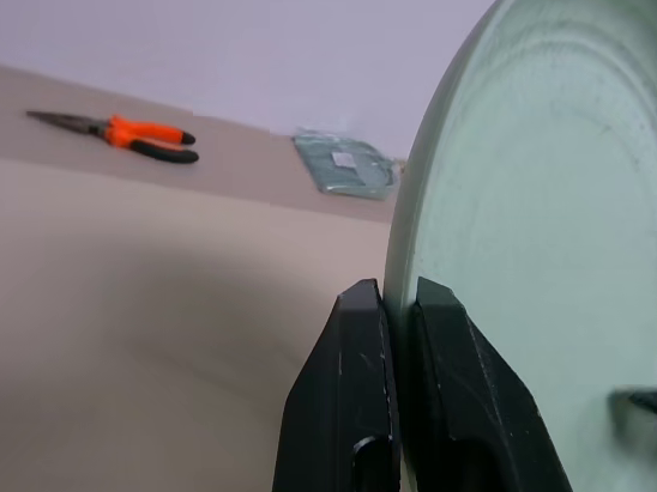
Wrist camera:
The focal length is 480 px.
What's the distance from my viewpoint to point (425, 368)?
6.9 centimetres.
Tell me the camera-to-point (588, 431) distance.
15.0 centimetres.
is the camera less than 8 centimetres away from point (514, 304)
No.
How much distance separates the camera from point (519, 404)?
6.4 centimetres.
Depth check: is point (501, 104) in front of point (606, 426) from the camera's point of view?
Yes.
